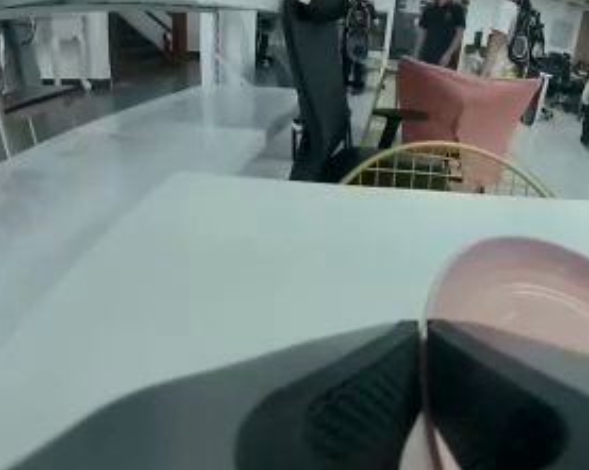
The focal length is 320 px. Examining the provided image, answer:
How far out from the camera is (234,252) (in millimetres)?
317

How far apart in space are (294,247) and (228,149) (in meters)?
0.624

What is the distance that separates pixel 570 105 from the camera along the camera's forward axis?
3.687 m

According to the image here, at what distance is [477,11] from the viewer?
361.6cm

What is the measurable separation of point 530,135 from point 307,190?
4056 mm

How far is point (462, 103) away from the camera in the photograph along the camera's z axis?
1085 mm

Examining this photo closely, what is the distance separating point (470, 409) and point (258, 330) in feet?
0.580

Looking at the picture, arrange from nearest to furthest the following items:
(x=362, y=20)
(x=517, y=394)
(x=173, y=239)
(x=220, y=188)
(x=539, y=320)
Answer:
(x=517, y=394)
(x=539, y=320)
(x=173, y=239)
(x=220, y=188)
(x=362, y=20)

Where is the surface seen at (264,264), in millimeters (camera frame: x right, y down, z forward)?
(-26, 26, 302)

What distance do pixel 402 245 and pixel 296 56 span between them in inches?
27.07

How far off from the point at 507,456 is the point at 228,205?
34.9cm

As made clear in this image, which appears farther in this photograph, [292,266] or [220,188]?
[220,188]

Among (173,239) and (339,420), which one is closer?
(339,420)

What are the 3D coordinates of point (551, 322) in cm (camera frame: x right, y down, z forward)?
(15.2, 6.4, 15.9)

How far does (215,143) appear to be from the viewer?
91.0cm

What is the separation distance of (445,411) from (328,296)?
16.7cm

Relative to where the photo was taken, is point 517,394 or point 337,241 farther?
point 337,241

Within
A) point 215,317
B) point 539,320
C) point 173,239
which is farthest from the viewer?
point 173,239

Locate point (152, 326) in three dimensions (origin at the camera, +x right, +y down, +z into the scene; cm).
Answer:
(-10.7, 6.8, 25.3)

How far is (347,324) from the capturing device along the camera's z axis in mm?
243

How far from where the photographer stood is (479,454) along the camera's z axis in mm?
83

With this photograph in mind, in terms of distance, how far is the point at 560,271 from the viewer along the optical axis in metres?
0.172

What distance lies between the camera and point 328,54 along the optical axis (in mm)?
998
